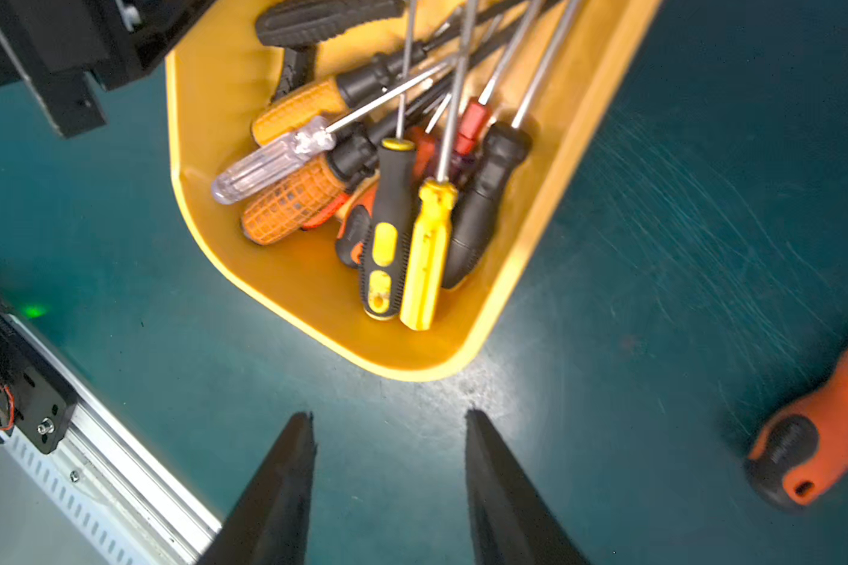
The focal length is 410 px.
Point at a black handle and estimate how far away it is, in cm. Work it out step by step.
Pixel: (309, 18)
Opposite edges: (255, 29), (402, 1)
Size in pixels = √((402 − 255)² + (29 − 1)²) = 150 px
Physical size ≈ 7.1 cm
Depth = focal length × physical size ÷ size in pixels = 410 × 7.1 ÷ 150 = 19.4 cm
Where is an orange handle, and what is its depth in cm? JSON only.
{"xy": [810, 439], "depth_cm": 17.7}
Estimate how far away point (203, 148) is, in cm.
19.9
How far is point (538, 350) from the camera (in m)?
0.223
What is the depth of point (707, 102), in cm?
18.4
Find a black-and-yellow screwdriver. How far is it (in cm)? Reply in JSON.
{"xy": [393, 209], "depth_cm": 17.8}
